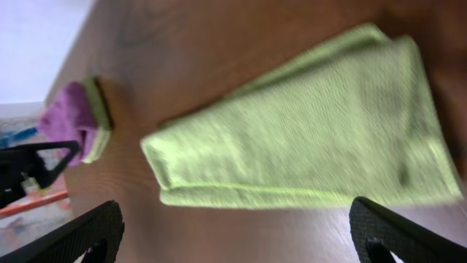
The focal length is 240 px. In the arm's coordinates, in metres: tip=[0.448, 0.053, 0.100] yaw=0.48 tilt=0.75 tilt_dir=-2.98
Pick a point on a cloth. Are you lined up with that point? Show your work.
Cloth: pixel (306, 139)
Where the gripper would land, going straight down: (321, 160)
Gap right in the image ≈ -0.012 m
Gap up in the image ≈ 0.013 m
Image right, in the arm's axes = (cos(yaw), sin(yaw)) = (cos(0.48), sin(0.48)) = (0.887, 0.462)
Image up, in the arm's axes = (-sin(yaw), cos(yaw)) = (-0.462, 0.887)
Move = gap right × image right + gap up × image up = -0.012 × (0.887, 0.462) + 0.013 × (-0.462, 0.887) = (-0.017, 0.006) m
Goal = tip + move = (0.448, 0.053) + (-0.017, 0.006) = (0.431, 0.059) m
Length of the move = √((-0.017)² + 0.006²) = 0.018 m
Lined up (within 0.02 m)? 0.018 < 0.02, so yes
